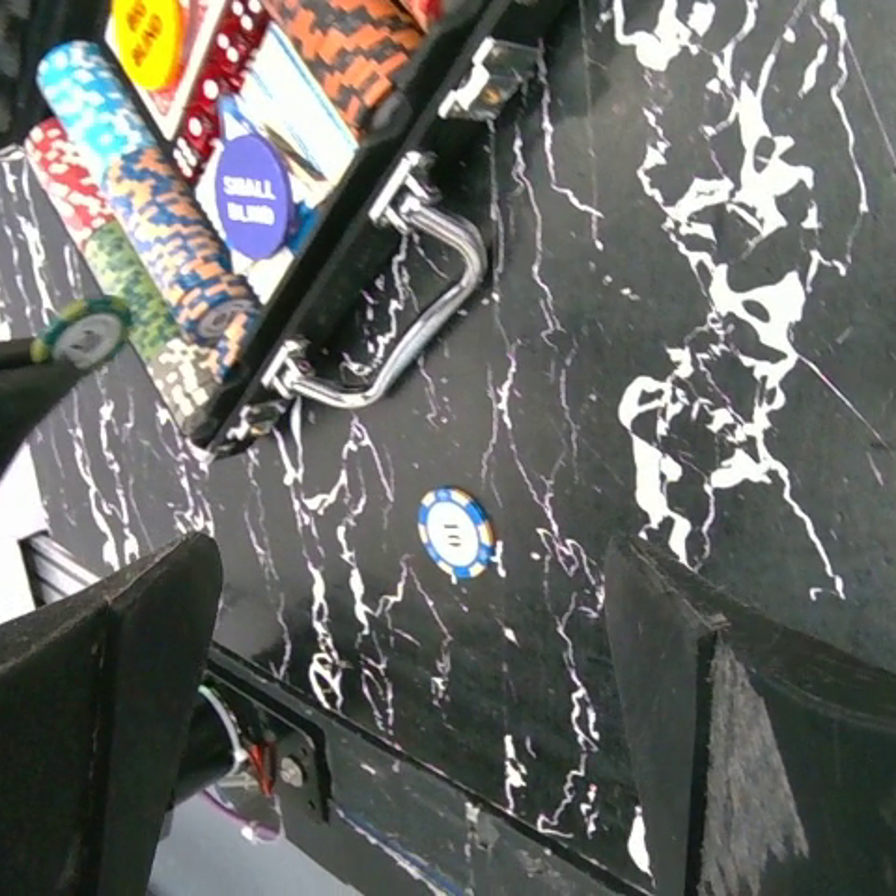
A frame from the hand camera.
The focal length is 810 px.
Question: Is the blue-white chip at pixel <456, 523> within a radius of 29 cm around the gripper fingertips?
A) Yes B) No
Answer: A

